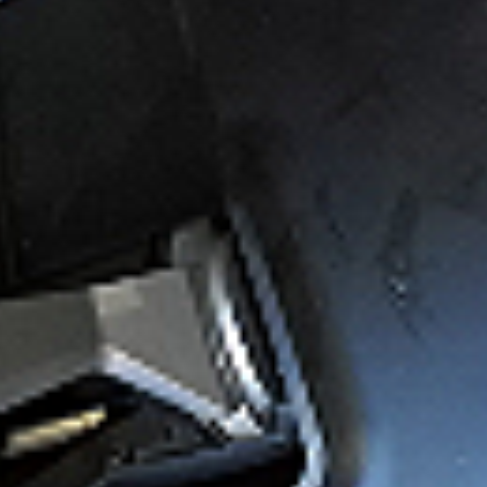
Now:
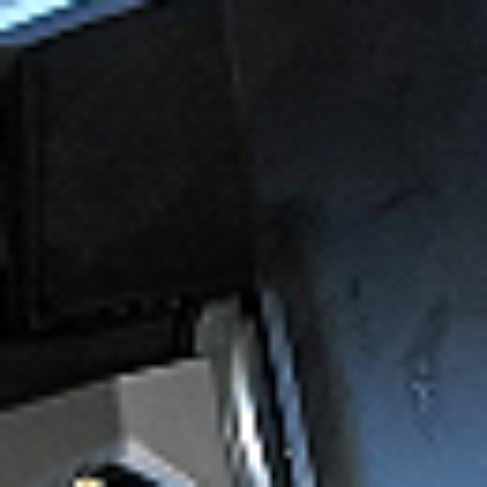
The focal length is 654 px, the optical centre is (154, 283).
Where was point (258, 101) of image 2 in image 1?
[203, 28]
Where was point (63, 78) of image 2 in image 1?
[11, 41]
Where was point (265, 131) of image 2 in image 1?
[215, 56]
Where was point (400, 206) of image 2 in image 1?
[355, 108]
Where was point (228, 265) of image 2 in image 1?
[197, 197]
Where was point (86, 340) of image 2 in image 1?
[63, 280]
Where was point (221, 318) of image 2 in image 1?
[191, 236]
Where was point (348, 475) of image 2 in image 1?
[339, 378]
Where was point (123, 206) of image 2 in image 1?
[87, 156]
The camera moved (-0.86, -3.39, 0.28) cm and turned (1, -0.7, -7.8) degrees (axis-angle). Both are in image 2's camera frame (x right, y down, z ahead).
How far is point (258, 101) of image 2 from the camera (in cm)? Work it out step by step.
Same point in image 1: (203, 28)
Lens distortion: small
With the camera's turn undone = (203, 28) rotated by (-1, 0.7, 7.8) degrees = (244, 50)
Parallax in y = 50 - 101 = -51 px
Pixels from centre = 50 - 283 = -233 px
Depth = (focal length * move down - pixels from centre * move ahead) / parallax = (654 * (-3.39) - (-233) * 0.28) / (-51) = (-2217.06 - (-65.24)) / (-51) = -2151.82 / (-51) = 42.2 cm
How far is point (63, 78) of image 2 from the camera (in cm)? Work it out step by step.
Same point in image 1: (11, 41)
Lens distortion: small
With the camera's turn undone = (11, 41) rotated by (-1, 0.7, 7.8) degrees = (53, 38)
Parallax in y = 38 - 78 = -40 px
Pixels from centre = 38 - 283 = -245 px
Depth = (focal length * move down - pixels from centre * move ahead) / parallax = (654 * (-3.39) - (-245) * 0.28) / (-40) = (-2217.06 - (-68.6)) / (-40) = -2148.46 / (-40) = 53.7 cm
